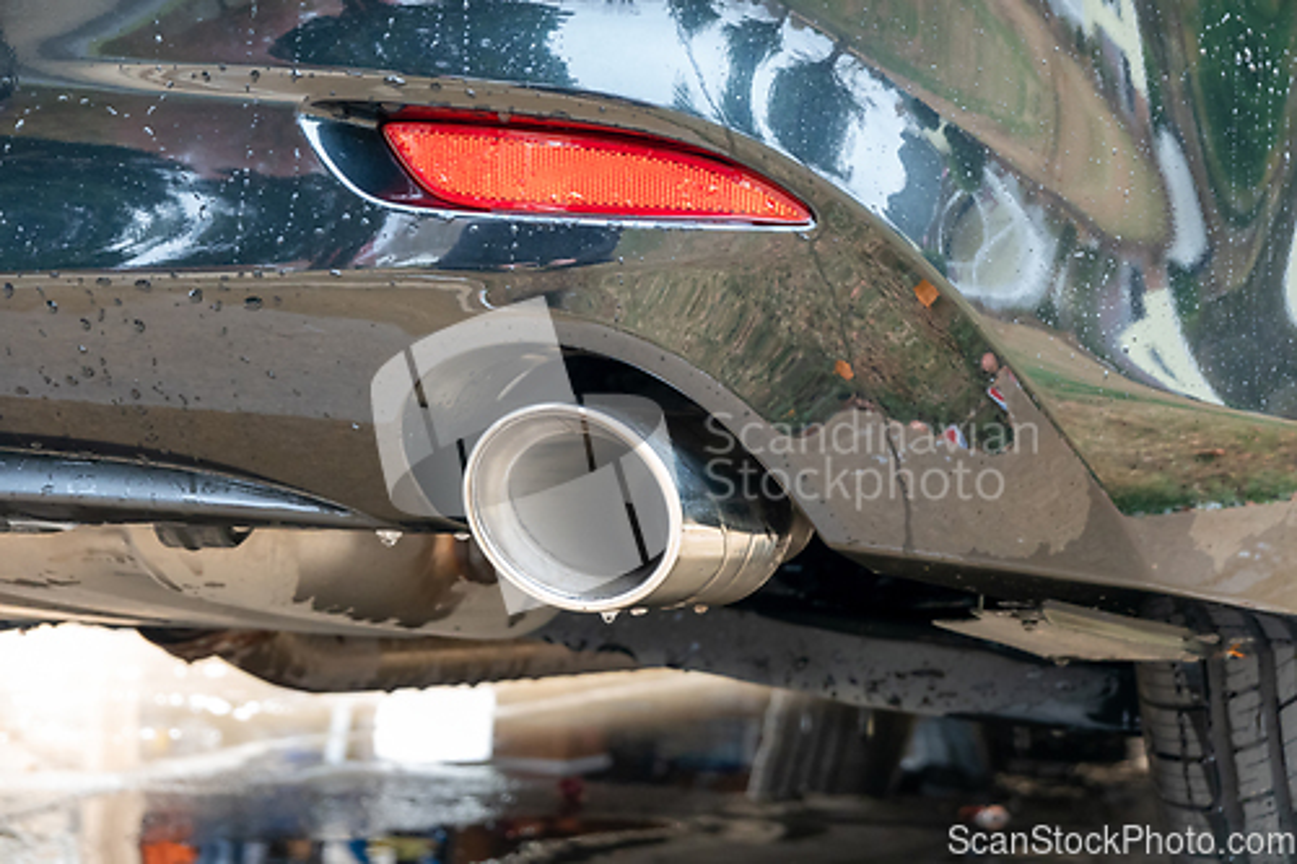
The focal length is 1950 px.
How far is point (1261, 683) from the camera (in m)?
1.01
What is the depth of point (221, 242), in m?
0.82
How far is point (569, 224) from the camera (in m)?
0.80
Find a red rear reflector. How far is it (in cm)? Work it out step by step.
Position in the image: (582, 175)
Edges: (390, 144), (810, 216)
Span in the image = √((810 − 390)² + (216 − 144)²) = 426 px
Real span ≈ 17.5 cm
Distance = focal length × real span ÷ span in the image = 1950 × 17.5 ÷ 426 = 80.1 cm
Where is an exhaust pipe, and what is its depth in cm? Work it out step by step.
Position in the image: (623, 509)
Edges: (465, 478), (802, 543)
Span in the image = √((802 − 465)² + (543 − 478)²) = 343 px
Real span ≈ 14.8 cm
Distance = focal length × real span ÷ span in the image = 1950 × 14.8 ÷ 343 = 84.1 cm
